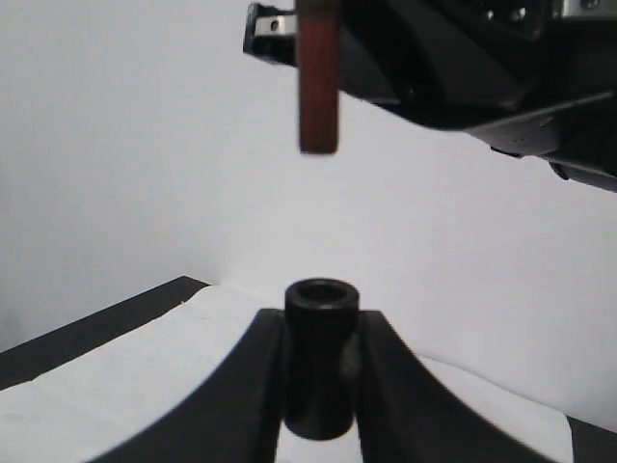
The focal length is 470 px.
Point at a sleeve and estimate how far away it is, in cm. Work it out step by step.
Pixel: (321, 359)
Edge pixels: (322, 278), (322, 440)
Size in the image = 440 − 278 = 162 px
Real size ≈ 3.5 cm
Depth = focal length × real size ÷ size in the image = 470 × 3.5 ÷ 162 = 10.2 cm
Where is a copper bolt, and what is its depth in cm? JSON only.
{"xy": [319, 83], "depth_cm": 9.7}
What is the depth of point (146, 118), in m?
0.808
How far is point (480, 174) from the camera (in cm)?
60.4
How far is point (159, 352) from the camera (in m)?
0.632
